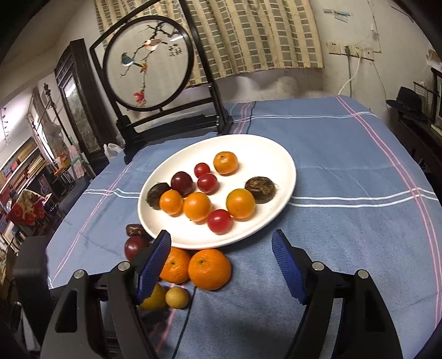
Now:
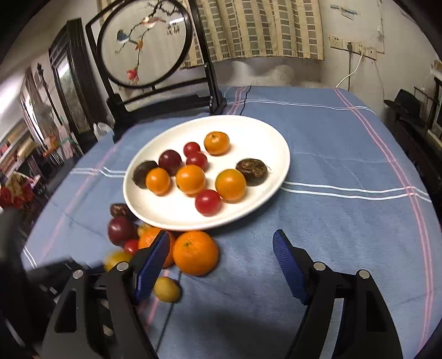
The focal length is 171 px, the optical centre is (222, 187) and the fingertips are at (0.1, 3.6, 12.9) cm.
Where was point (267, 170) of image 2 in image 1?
[274, 187]
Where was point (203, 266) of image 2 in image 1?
[216, 281]
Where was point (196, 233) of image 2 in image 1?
[209, 251]
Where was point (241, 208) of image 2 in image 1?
[252, 225]
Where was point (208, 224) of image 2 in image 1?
[221, 242]
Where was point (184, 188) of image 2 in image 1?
[196, 209]
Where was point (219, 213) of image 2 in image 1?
[231, 231]
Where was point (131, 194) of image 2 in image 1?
[145, 215]
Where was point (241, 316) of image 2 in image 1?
[253, 325]
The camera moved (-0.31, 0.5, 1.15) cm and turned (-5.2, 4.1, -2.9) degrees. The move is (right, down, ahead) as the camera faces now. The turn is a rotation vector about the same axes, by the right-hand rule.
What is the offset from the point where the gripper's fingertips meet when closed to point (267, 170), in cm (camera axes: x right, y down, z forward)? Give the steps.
Same point in image 1: (274, 187)
Lens distortion: small
With the camera's turn undone = (274, 187) rotated by (5.2, -4.1, 2.9) degrees = (261, 174)
Shift in x = 261 - 267 = -6 px, too small to triangulate
Estimated depth ≈ 21.6 cm
Right of the camera ≈ 5.9 cm
Down from the camera ≈ -2.2 cm
From the fingertips = (right, down, depth) - fingertips = (5.9, -2.2, 21.6) - (0.1, 3.6, 12.9) = (5.8, -5.8, 8.7) cm
If I closed now, would that point be between the fingertips? no
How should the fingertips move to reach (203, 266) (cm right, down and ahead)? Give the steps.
Same point in image 1: (216, 281)
Lens distortion: too large to triangulate
Estimated depth ≈ 14.0 cm
Right of the camera ≈ -1.7 cm
Down from the camera ≈ 7.0 cm
From the fingertips = (right, down, depth) - fingertips = (-1.7, 7.0, 14.0) - (0.1, 3.6, 12.9) = (-1.8, 3.4, 1.1) cm
If I closed now, would that point be between the fingertips? no
